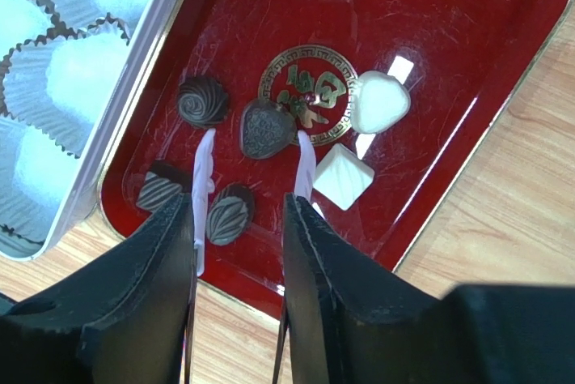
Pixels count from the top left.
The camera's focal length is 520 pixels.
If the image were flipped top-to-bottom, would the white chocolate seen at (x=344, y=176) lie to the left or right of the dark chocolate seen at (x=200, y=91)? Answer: right
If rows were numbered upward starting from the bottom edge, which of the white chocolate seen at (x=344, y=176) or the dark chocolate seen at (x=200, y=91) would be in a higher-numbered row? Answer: the dark chocolate
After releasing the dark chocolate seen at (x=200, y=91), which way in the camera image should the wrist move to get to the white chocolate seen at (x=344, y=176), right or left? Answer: right
